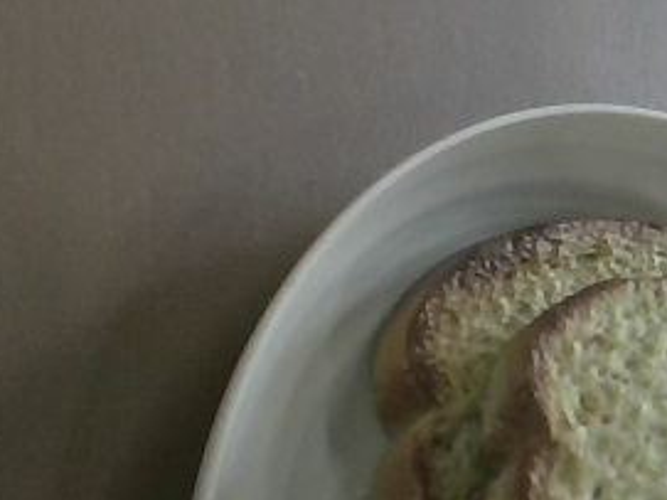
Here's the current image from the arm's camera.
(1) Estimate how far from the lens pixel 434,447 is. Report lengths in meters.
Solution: Approximately 0.205 meters.
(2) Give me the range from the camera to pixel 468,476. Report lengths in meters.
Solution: I'd estimate 0.202 meters.
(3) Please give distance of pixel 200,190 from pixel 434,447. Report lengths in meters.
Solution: I get 0.063 meters.
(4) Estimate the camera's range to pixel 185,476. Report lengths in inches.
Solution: 8.0 inches from the camera.
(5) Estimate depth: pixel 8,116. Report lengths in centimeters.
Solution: The depth is 20.2 centimeters.
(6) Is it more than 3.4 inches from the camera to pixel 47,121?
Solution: Yes.
